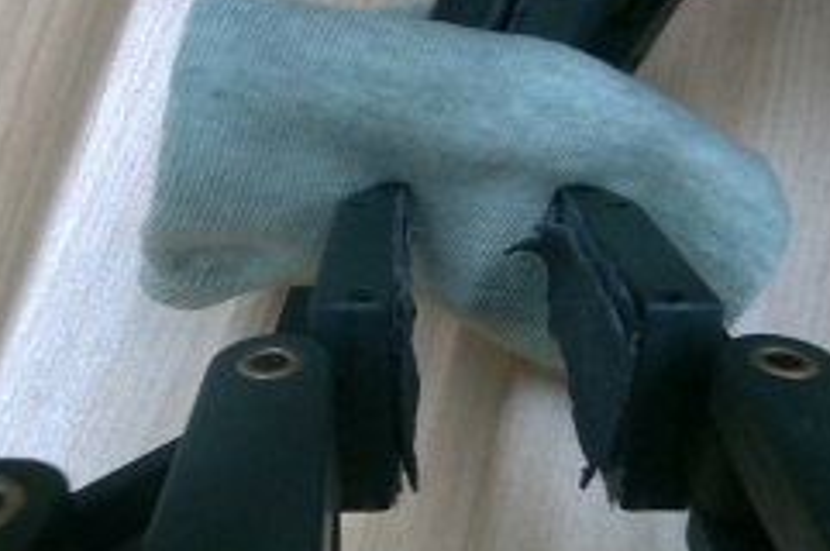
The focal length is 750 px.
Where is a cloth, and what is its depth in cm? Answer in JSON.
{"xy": [332, 101], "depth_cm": 8.2}
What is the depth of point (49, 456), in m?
0.125
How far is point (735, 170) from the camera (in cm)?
8.2
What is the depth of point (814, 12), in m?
0.151
